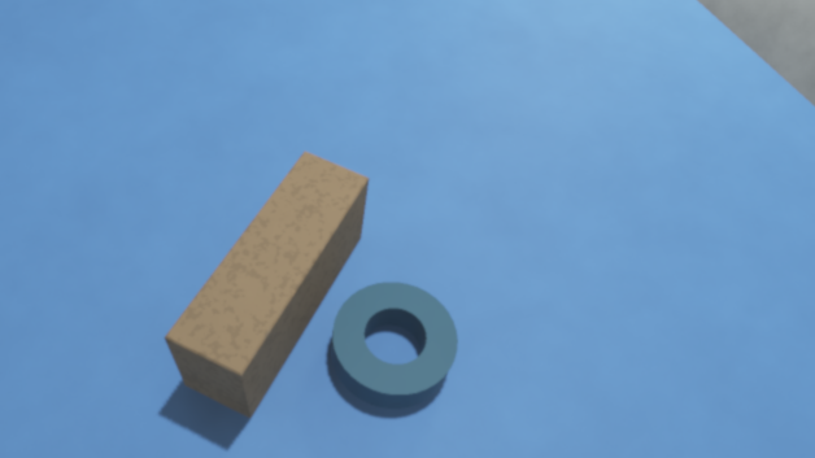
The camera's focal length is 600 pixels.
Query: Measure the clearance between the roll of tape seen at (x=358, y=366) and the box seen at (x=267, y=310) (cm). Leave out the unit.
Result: 1.4
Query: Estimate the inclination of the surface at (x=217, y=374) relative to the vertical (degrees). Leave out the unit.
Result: 0
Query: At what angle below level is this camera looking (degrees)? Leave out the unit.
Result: 52
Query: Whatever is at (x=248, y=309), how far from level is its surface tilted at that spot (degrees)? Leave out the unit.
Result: 0
